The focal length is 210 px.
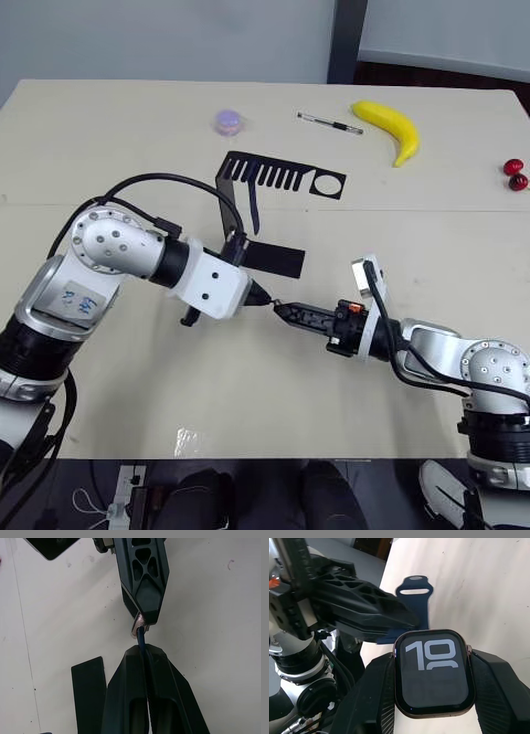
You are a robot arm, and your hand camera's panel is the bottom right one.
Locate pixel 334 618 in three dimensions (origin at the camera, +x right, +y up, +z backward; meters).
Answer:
(-0.040, 0.011, -0.127)

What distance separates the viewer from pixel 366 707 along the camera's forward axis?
6.2cm

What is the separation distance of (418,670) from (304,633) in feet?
0.28

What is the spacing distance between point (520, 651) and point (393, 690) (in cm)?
9.8

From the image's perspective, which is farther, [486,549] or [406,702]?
[486,549]

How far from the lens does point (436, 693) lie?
83mm

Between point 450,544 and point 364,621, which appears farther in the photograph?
point 450,544

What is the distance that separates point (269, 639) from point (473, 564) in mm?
201

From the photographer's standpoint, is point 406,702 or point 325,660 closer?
point 406,702

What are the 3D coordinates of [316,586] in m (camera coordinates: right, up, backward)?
(-0.049, 0.029, -0.122)

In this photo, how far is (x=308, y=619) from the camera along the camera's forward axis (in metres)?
0.13

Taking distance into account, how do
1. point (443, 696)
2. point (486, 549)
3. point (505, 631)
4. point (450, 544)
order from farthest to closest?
point (450, 544) → point (486, 549) → point (505, 631) → point (443, 696)

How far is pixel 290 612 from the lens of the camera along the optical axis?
0.412 feet

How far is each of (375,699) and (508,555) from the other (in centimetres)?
17.1

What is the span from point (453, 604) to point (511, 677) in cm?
17.4

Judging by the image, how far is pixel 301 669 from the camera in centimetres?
28.7

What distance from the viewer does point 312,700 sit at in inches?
12.41

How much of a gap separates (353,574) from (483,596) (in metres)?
0.12

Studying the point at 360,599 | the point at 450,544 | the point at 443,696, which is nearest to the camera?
the point at 443,696

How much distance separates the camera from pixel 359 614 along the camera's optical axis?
0.11 m

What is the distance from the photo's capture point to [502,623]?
0.15 metres

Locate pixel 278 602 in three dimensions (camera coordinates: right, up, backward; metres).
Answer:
(-0.070, 0.019, -0.120)

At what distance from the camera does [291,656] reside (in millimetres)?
262
